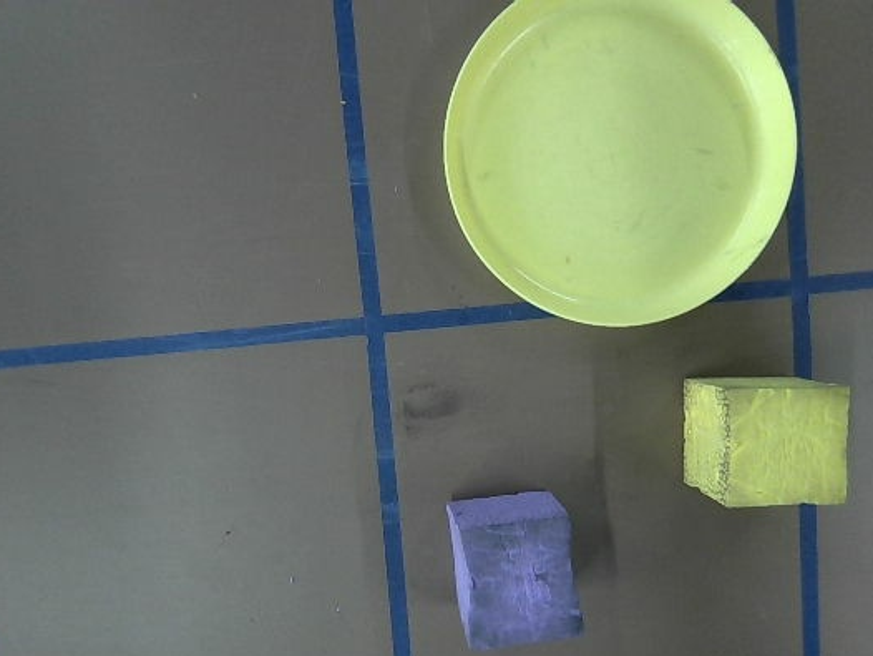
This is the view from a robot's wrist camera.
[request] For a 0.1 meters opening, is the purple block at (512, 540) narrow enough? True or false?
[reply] true
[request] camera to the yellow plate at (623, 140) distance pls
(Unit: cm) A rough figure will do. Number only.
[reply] 41
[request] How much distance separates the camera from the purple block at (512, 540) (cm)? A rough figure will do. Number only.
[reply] 38
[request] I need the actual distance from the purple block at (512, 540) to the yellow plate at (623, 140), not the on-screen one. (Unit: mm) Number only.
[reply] 222
